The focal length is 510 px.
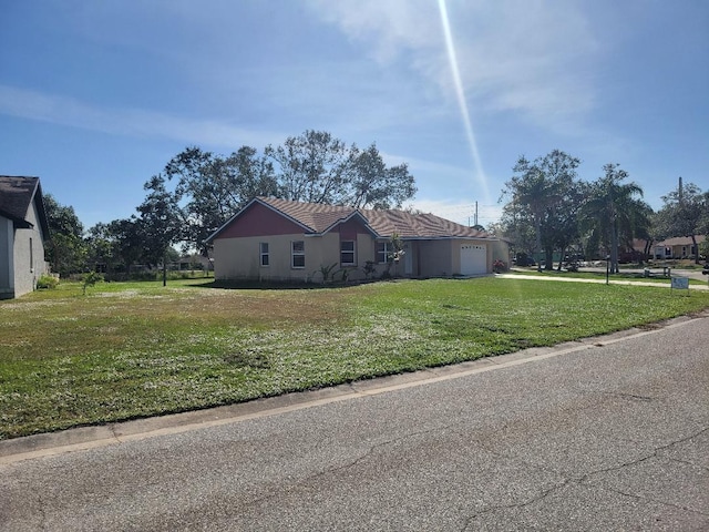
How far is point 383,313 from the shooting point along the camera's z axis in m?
12.9

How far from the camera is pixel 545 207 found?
51.6m

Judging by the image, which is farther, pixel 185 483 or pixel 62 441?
pixel 62 441

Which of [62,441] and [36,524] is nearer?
[36,524]

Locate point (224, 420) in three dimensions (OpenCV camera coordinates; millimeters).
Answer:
(-1412, 1676, 5500)

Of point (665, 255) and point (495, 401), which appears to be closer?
point (495, 401)

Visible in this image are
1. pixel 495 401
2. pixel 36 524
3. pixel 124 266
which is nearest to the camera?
pixel 36 524

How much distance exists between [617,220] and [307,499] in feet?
150

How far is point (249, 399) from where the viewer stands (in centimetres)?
616

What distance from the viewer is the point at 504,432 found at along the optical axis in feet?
16.4

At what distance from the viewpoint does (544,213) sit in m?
52.7

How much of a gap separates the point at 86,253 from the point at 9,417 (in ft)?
121

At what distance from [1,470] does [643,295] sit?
67.7 feet

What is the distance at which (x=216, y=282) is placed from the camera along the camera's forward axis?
92.4 feet

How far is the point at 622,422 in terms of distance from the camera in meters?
5.25

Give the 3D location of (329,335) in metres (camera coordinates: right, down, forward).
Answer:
(-0.48, 1.34, 9.80)

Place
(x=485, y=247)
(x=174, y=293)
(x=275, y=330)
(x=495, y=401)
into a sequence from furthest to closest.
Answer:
(x=485, y=247), (x=174, y=293), (x=275, y=330), (x=495, y=401)

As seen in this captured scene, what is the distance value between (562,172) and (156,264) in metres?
43.1

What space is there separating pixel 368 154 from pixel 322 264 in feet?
101

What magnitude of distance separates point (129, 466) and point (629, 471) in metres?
4.11

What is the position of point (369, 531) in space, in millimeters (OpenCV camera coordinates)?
(95, 1690, 3230)

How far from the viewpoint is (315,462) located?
169 inches

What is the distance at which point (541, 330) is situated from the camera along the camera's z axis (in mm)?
11016
